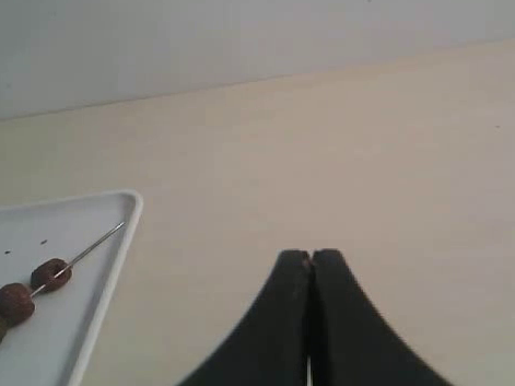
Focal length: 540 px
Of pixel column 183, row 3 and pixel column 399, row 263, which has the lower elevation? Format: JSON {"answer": "pixel column 399, row 263"}
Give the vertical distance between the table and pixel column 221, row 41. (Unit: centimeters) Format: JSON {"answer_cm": 6.0}
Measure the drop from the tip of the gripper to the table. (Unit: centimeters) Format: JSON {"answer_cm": 19.2}
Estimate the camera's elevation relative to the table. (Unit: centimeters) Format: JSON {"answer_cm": 28.0}
